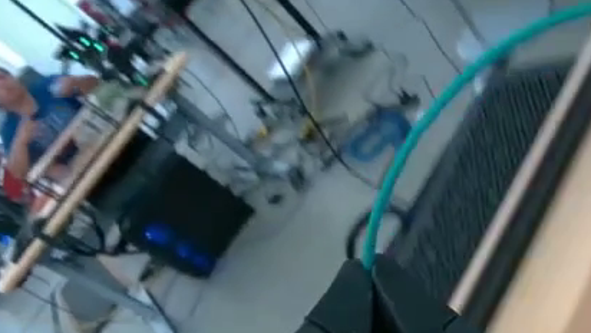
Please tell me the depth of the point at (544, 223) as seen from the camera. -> Looks like 0.36 m.
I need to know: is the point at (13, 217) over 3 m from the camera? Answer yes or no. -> no
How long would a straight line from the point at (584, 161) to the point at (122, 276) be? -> Roughly 3.17 m.
